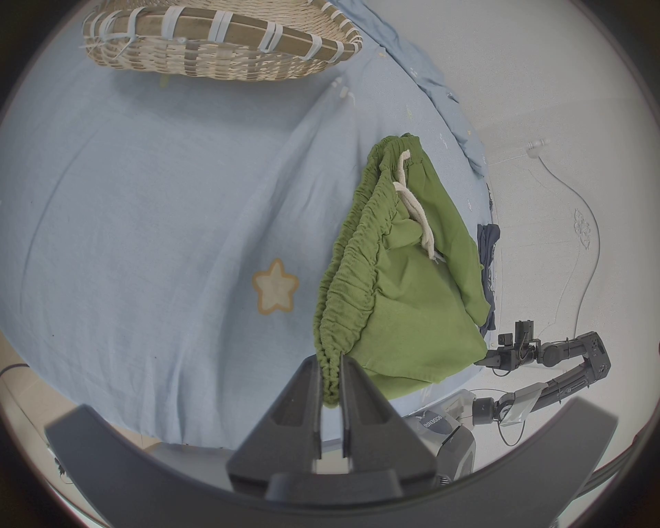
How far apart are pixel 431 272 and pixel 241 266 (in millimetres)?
199

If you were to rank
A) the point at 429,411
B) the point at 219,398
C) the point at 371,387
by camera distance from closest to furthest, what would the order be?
the point at 371,387
the point at 219,398
the point at 429,411

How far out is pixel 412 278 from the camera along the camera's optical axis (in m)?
0.168

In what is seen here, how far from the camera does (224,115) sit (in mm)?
98

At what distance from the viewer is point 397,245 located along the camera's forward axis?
0.485ft

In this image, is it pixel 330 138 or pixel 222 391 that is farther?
pixel 330 138

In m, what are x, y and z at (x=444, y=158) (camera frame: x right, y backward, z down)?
(0.301, -0.377, -0.279)

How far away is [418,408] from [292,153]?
15.65 inches

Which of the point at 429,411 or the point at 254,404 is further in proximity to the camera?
the point at 429,411

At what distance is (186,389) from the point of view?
2.99 inches

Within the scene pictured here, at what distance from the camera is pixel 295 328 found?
4.86 inches

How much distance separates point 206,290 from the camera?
92 mm

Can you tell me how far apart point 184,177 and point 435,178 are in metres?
0.231

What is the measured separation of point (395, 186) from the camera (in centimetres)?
14.0

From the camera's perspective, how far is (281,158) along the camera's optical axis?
0.405 ft

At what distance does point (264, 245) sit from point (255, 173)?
52 millimetres

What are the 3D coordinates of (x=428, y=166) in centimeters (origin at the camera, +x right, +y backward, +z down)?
(10.8, -16.6, -10.7)

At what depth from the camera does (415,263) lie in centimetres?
18.0

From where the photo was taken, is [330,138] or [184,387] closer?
[184,387]

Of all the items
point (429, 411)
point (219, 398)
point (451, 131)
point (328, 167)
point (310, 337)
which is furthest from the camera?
point (451, 131)

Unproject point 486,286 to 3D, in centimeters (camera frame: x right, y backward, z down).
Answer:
(55.1, -50.0, 7.7)

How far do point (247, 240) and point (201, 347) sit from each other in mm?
72
